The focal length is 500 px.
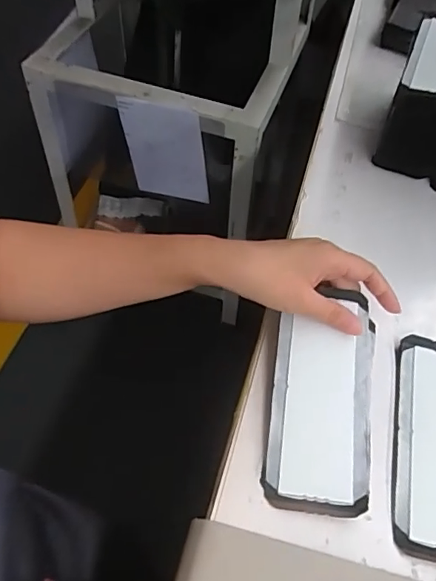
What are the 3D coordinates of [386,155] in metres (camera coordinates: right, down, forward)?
(0.192, -0.155, 0.554)

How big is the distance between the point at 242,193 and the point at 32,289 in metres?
0.542

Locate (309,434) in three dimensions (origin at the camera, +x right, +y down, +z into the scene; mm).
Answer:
(68, 106, 385)

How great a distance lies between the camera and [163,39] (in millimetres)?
984

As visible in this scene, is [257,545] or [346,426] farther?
[346,426]

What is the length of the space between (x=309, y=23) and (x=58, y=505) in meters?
0.937

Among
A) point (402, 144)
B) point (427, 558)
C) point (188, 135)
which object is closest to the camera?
point (427, 558)

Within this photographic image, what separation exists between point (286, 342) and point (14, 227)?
24.4cm

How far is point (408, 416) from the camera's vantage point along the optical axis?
0.400 meters

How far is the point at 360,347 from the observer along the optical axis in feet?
1.346

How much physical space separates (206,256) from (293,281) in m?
0.069

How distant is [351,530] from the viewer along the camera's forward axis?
0.360m

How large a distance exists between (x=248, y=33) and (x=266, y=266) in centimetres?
69.9

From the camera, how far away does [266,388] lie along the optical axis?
39.9 centimetres

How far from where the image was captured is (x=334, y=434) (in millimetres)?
385

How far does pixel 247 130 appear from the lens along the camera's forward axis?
775mm

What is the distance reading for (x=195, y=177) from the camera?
3.000 feet

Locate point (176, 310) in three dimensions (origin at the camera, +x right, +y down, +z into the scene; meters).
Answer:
(-0.099, 0.043, 1.238)

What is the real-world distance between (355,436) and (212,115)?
0.566m

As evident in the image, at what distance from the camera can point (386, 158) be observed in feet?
1.822

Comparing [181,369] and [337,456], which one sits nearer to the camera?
[337,456]

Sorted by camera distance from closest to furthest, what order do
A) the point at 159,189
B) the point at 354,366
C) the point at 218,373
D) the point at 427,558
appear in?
the point at 427,558
the point at 354,366
the point at 159,189
the point at 218,373

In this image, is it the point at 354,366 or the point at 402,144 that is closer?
the point at 354,366
